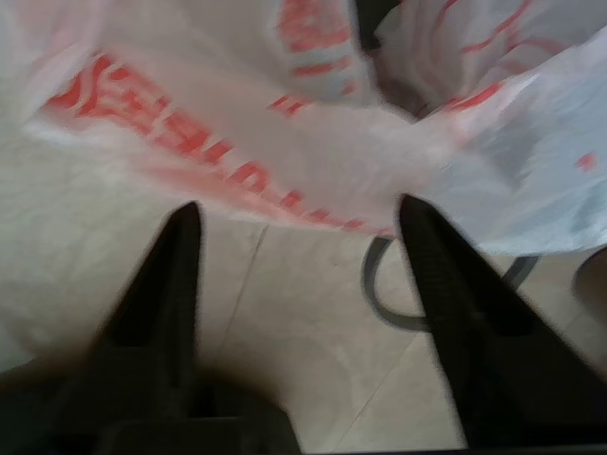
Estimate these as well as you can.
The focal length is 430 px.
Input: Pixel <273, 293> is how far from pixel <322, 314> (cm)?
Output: The distance is about 9.4 centimetres.
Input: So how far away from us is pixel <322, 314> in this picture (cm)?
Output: About 63.3 centimetres from the camera.
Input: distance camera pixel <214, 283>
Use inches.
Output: It's roughly 20.9 inches from the lens.
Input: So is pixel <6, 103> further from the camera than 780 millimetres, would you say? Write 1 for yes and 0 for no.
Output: 0
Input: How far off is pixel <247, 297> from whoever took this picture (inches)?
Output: It's roughly 22.4 inches from the lens.
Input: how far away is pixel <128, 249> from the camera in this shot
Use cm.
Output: 46.6 centimetres, roughly.
